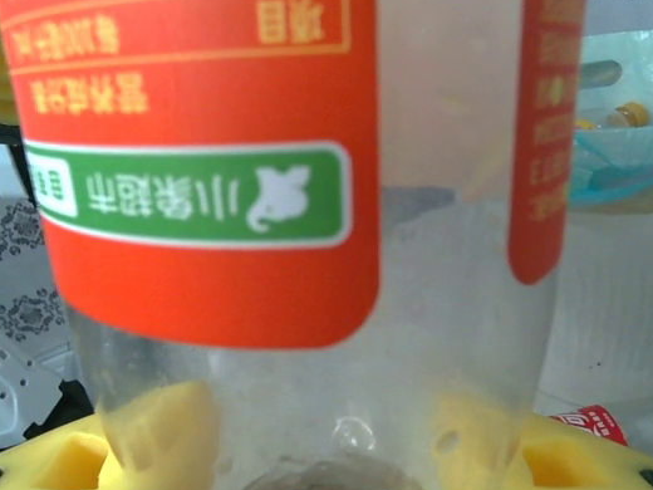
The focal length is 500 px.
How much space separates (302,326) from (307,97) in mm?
24

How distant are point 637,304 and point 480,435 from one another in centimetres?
40.1

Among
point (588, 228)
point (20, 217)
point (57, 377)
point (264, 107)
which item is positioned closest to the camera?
point (264, 107)

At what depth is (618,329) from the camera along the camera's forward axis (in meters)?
0.416

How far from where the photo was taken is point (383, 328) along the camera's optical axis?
5.8 cm

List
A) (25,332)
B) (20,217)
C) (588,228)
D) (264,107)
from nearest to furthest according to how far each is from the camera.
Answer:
(264,107) < (588,228) < (20,217) < (25,332)

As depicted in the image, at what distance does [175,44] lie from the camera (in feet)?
0.155

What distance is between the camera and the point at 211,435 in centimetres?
6.1

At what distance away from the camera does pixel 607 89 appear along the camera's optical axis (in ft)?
1.716

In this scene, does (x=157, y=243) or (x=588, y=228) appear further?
(x=588, y=228)

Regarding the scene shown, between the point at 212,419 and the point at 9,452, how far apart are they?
0.030 meters

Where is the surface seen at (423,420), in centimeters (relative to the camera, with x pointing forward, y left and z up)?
(6.2, -1.2, -2.2)

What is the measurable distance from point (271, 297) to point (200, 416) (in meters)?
0.020

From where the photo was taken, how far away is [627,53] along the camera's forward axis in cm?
50.0

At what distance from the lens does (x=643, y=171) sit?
0.324m

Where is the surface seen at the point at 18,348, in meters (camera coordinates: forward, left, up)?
(0.426, 0.268, -0.090)

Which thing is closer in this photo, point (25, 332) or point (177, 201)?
point (177, 201)

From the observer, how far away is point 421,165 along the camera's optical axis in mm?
56

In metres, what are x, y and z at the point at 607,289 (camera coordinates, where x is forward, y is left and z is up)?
(0.394, -0.223, -0.035)

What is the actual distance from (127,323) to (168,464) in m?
0.019

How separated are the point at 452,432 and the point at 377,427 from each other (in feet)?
0.033

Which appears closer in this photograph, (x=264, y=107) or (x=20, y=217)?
(x=264, y=107)

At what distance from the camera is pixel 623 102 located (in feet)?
1.703
